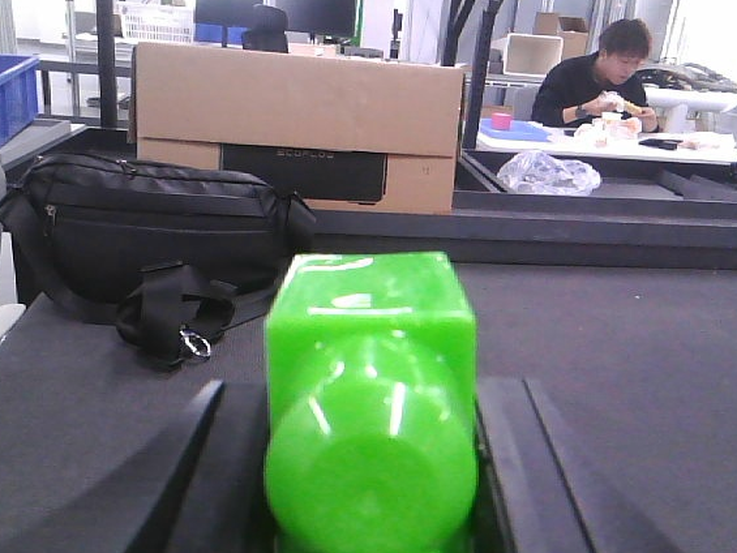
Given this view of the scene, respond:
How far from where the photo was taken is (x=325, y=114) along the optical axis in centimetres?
89.0

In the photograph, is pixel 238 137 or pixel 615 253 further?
pixel 615 253

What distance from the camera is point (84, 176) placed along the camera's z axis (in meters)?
0.725

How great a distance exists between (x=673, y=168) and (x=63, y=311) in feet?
6.090

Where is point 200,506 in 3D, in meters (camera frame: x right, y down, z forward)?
(-0.020, 0.028, 0.080)

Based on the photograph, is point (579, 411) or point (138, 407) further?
point (579, 411)

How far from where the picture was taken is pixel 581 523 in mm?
74

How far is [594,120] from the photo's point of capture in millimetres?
2362

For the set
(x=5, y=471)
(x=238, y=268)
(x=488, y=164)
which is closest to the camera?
(x=5, y=471)

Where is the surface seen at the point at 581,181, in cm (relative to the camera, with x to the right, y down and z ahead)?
(55.1, -24.6, 167.3)

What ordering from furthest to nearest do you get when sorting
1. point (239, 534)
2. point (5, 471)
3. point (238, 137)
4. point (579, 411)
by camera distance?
point (238, 137)
point (579, 411)
point (5, 471)
point (239, 534)

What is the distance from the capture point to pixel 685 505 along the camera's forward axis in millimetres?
536

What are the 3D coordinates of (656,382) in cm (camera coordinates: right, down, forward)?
(30.9, 11.3, 71.0)

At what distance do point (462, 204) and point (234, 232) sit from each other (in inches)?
22.01

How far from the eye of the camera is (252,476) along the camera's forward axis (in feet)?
0.282

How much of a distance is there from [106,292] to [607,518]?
29.73 inches

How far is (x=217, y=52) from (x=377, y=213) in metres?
0.310

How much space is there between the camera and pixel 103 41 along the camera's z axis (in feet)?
5.228

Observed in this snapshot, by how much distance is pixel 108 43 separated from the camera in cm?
161.2

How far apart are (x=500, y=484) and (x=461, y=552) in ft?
0.039

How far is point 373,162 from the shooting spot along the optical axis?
3.035 feet

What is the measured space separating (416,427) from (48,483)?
505 mm

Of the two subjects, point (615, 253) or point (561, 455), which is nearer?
point (561, 455)
